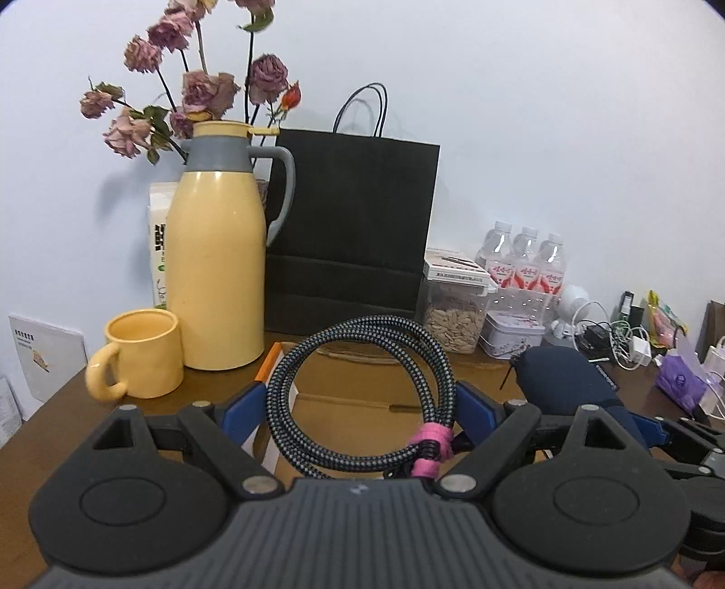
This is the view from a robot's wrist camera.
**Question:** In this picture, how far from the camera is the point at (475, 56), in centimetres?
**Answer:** 49.8 centimetres

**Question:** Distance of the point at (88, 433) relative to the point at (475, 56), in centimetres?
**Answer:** 83.2 centimetres

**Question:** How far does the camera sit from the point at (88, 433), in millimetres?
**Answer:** 246 millimetres

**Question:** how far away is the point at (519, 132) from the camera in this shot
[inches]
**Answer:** 21.6 inches

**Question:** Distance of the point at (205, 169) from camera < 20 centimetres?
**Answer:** no

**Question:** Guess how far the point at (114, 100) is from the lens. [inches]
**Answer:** 14.8 inches

